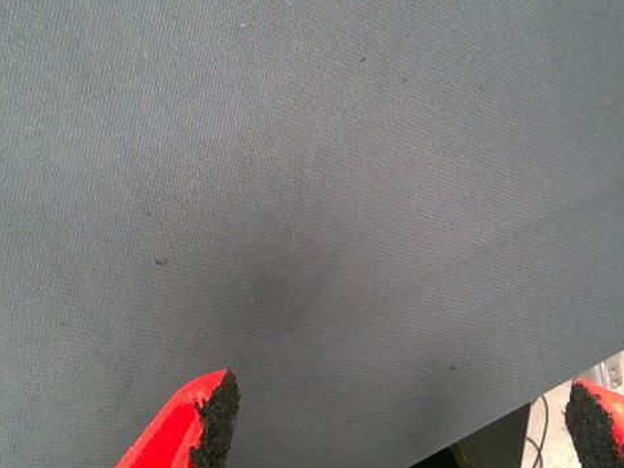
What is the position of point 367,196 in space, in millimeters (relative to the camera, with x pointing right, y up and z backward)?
(16, 10, -146)

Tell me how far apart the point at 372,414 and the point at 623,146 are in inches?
4.74

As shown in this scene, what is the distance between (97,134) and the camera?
12.9cm

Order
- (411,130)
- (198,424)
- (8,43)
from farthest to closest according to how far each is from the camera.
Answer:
(411,130) → (8,43) → (198,424)

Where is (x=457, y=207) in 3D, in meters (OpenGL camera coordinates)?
(0.044, 0.008, -0.152)

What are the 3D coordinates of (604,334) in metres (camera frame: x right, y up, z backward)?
(0.102, -0.035, -0.168)

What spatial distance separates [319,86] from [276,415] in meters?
0.091

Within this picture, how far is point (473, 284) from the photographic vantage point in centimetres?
15.5

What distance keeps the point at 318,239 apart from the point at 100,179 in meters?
0.056

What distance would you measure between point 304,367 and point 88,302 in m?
0.058

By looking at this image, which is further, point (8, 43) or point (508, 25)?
point (508, 25)

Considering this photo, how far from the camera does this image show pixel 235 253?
13.8 centimetres

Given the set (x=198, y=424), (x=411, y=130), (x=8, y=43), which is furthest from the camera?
(x=411, y=130)

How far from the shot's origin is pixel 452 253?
15.3 centimetres

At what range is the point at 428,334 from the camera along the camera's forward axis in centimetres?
15.3

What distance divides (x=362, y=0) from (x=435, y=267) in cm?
7.7

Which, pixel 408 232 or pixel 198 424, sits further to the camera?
pixel 408 232

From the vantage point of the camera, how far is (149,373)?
0.442ft

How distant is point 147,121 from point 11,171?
0.107 feet

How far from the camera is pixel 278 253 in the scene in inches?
5.55

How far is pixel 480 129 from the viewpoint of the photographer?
15.2 centimetres

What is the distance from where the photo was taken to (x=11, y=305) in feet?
0.416
